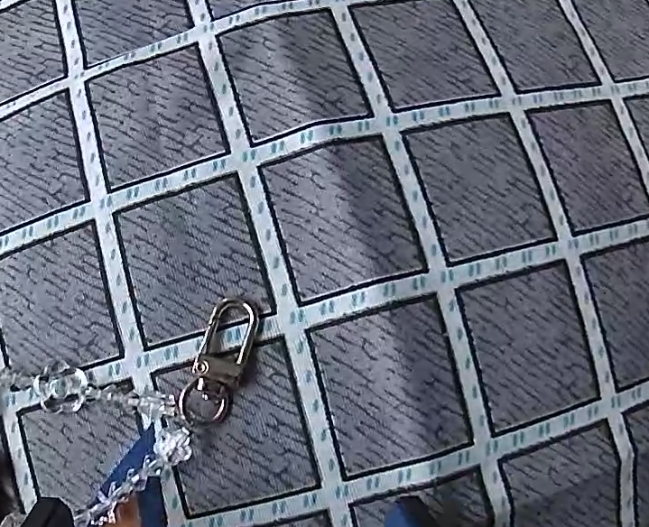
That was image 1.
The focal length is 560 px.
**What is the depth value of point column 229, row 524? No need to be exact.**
5 inches

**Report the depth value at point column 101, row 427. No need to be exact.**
5 inches

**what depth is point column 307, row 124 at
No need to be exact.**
6 inches

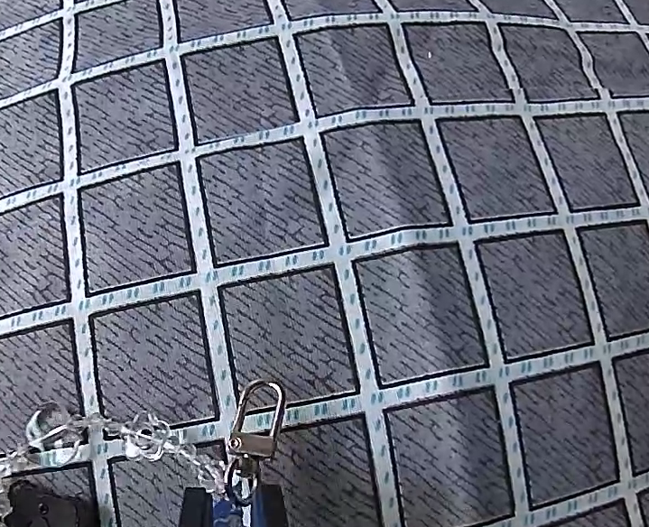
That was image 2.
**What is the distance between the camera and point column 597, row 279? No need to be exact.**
7 inches

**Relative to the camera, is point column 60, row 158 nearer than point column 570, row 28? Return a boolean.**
true

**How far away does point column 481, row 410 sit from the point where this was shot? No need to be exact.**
6 inches

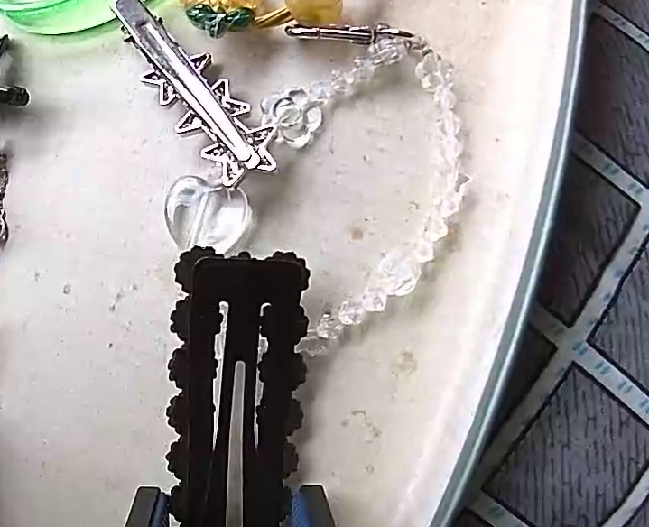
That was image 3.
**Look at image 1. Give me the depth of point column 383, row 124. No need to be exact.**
6 inches

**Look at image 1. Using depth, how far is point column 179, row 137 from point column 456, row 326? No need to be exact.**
3 inches

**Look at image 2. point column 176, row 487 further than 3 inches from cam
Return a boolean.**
true

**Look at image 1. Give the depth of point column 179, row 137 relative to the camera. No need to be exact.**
6 inches

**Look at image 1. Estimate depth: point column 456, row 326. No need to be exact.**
5 inches

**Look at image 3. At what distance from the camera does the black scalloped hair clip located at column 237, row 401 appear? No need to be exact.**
5 inches

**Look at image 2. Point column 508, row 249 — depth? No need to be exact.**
7 inches

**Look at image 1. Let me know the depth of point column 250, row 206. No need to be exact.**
5 inches

